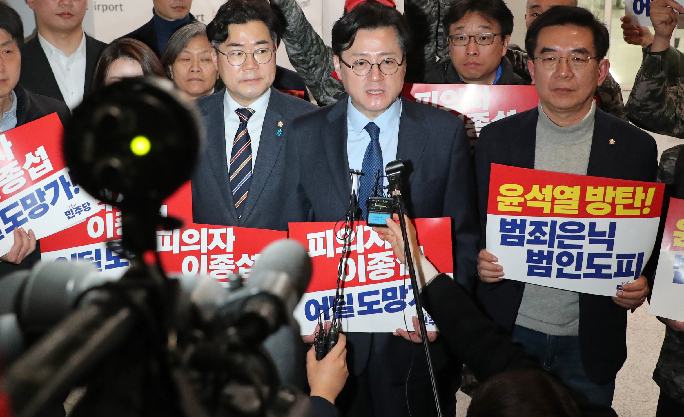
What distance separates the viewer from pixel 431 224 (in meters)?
2.38

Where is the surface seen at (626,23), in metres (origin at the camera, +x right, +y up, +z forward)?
(1.43, 0.93, 3.71)

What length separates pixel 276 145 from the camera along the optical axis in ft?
8.98

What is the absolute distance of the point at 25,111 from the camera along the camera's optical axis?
293cm

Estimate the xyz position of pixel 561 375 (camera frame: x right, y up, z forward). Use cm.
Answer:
(73, -55, 252)

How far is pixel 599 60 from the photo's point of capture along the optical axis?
8.34 ft

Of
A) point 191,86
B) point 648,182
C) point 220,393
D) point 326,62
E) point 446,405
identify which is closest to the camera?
point 220,393

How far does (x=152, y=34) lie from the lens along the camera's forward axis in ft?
13.5

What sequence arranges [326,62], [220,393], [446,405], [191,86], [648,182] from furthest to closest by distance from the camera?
[326,62] > [191,86] > [446,405] > [648,182] > [220,393]

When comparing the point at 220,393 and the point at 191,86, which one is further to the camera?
the point at 191,86

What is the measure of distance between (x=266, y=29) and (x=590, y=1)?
9.69m

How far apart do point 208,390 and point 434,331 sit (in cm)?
174

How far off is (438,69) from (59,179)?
196cm

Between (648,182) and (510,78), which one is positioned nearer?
(648,182)

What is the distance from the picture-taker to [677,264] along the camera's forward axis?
2.29m

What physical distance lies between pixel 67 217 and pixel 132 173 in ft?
7.00

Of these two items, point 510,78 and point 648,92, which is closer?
point 648,92

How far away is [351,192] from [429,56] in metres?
1.77

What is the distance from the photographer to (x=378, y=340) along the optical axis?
2.52 m

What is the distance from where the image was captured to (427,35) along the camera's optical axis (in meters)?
4.06

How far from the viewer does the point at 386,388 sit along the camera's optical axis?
2.53 metres

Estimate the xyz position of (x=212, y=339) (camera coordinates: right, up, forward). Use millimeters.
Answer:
(-132, -133, 783)

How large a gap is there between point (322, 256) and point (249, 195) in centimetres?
45
